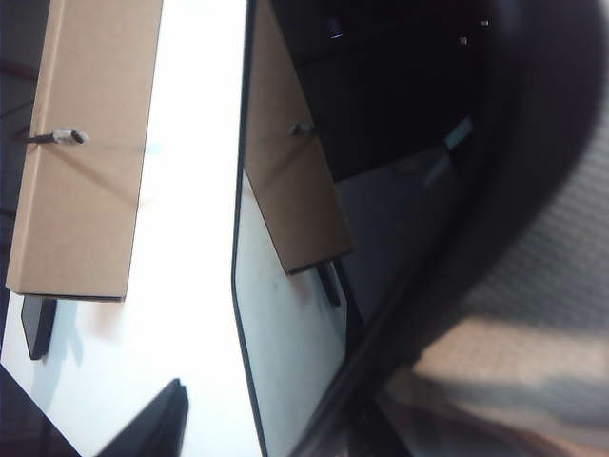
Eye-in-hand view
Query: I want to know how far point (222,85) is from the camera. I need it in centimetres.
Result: 24.3 centimetres
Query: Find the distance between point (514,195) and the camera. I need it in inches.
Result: 4.3 inches
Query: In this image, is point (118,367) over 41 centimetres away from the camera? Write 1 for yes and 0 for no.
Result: 0
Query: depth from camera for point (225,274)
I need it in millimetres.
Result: 213 millimetres
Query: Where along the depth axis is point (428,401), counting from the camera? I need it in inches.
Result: 4.7 inches
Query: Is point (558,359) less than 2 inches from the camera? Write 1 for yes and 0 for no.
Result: 0
